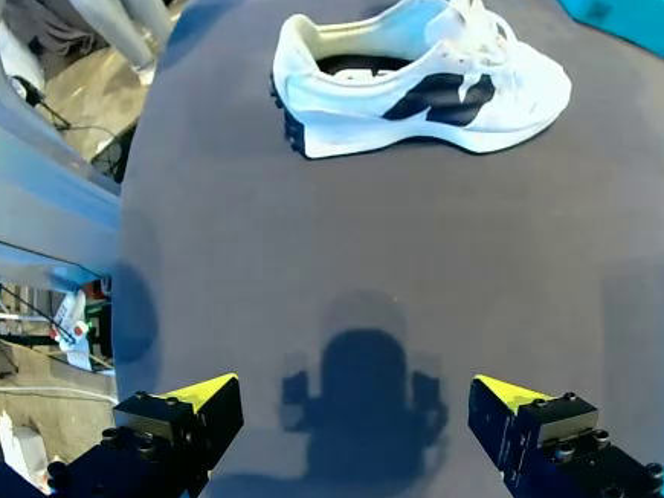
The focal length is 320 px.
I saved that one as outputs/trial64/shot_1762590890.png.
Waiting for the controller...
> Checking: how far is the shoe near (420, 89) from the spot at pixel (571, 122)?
approx. 0.214 m
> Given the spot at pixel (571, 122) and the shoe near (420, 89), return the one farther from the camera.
the spot at pixel (571, 122)
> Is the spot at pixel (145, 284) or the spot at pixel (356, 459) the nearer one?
the spot at pixel (356, 459)
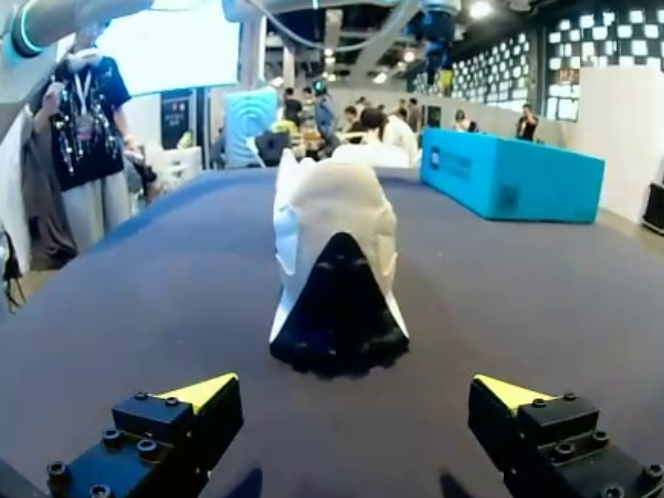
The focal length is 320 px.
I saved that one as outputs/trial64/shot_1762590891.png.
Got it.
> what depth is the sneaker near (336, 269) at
approx. 0.167 m
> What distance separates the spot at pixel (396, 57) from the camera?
approx. 6.529 m
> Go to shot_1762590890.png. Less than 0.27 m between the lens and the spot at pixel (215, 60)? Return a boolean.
false
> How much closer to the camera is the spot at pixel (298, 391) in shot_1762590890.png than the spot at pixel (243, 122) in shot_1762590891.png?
2.780 m
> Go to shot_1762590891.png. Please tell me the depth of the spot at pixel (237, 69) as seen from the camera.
approx. 1.744 m
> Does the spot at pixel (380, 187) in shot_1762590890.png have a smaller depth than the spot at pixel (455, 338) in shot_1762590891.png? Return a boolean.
false
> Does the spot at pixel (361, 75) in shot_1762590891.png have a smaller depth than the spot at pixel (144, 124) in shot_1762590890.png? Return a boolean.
false
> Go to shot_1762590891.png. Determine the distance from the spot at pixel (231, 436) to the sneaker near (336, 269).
approx. 0.097 m
